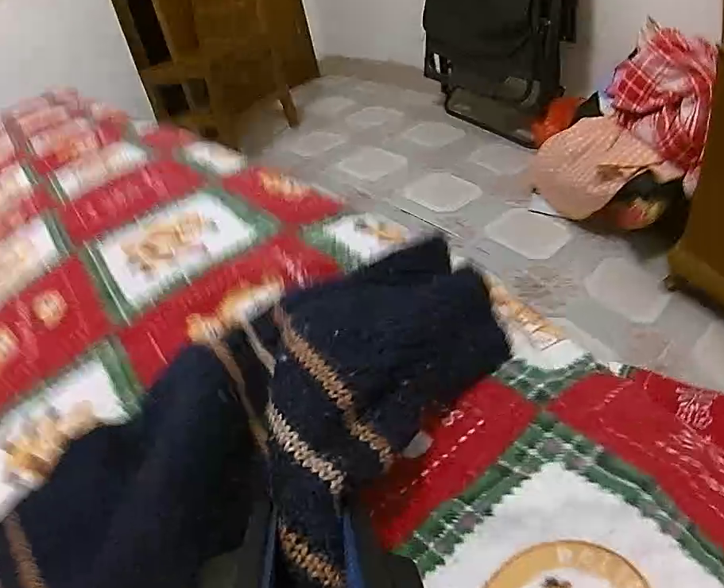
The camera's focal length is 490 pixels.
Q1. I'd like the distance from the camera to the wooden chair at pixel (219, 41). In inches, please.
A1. Somewhere near 67.6 inches.

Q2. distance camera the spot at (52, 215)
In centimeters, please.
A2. It's about 31.4 centimeters away.

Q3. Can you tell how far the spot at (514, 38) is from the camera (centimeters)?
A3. The spot at (514, 38) sits about 131.5 centimeters away.

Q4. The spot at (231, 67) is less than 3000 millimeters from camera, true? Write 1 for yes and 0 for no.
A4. 1

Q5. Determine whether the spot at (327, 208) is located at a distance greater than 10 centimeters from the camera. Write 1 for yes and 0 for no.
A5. 1

